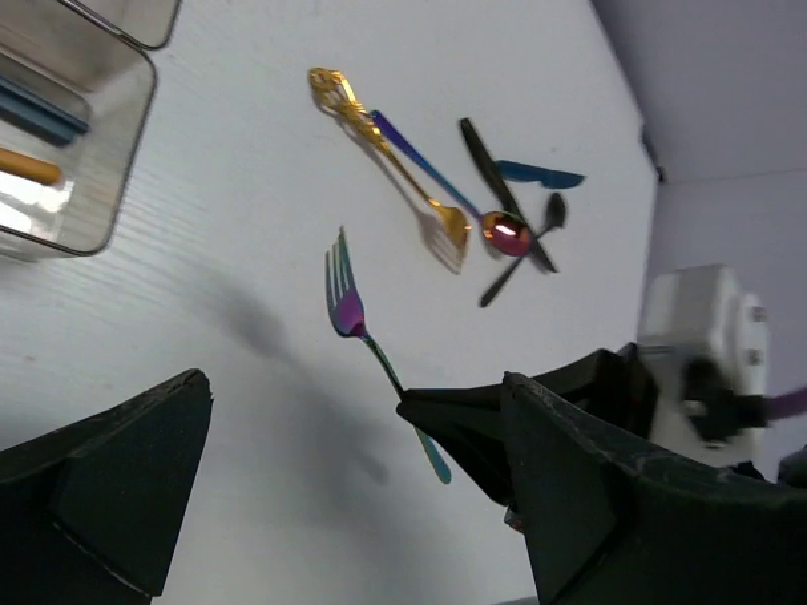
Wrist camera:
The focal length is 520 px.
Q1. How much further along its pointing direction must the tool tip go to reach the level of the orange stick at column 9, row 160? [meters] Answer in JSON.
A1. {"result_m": 0.095}

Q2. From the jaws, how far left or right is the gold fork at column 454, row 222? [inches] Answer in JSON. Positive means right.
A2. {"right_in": 2.6}

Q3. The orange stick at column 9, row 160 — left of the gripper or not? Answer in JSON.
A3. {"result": true}

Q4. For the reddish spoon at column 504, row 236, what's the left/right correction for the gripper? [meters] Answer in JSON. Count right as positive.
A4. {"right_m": 0.122}

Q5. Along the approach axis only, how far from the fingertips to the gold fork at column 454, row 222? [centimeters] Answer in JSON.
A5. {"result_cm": 23.2}

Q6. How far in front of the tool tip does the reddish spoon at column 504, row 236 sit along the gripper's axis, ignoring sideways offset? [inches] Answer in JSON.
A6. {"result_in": 10.8}

